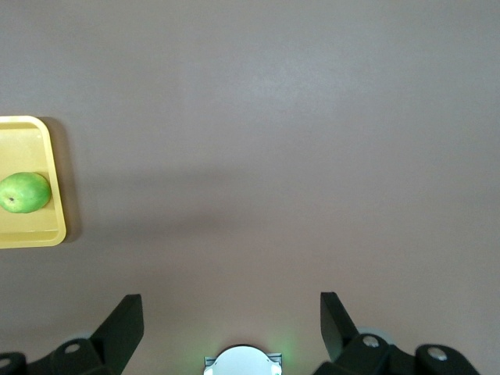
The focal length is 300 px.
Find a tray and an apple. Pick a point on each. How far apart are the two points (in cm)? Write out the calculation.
Tray: at (35, 234), depth ≈ 63.5 cm
Apple: at (25, 192), depth ≈ 55.9 cm
Difference across the image ≈ 9.7 cm
Depth difference = 63.5 − 55.9 = 7.6 cm
Straight-line distance = √(difference across the image² + depth difference²) = √(9.7² + 7.6²) = 12.3 cm
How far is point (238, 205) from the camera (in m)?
0.649
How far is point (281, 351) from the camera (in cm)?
73.5
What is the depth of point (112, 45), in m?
0.571
